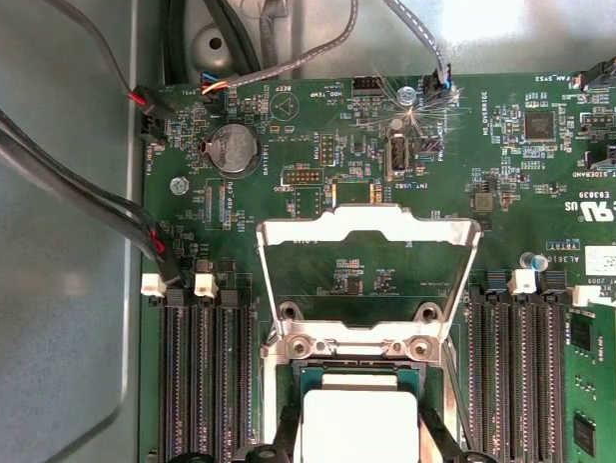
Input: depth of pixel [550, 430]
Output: Seen from the camera, pixel [550, 430] lies at a depth of 15 centimetres.
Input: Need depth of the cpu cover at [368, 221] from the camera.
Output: Along the camera's viewing axis, the cpu cover at [368, 221] is 10 centimetres out.
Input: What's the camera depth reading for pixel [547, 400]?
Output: From the viewpoint of this photo, pixel [547, 400] is 15 centimetres away.
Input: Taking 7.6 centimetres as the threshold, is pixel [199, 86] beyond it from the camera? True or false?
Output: true
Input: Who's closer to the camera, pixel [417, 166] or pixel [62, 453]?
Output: In the comparison between pixel [417, 166] and pixel [62, 453], the closer to the camera is pixel [62, 453].
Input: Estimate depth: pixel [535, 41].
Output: The distance from the camera to pixel [535, 41] is 17 centimetres.
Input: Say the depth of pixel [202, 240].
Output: From where the picture was taken, pixel [202, 240] is about 16 centimetres away.
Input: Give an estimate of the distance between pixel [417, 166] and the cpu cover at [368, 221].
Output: Pixel [417, 166] and the cpu cover at [368, 221] sit about 7 centimetres from each other.
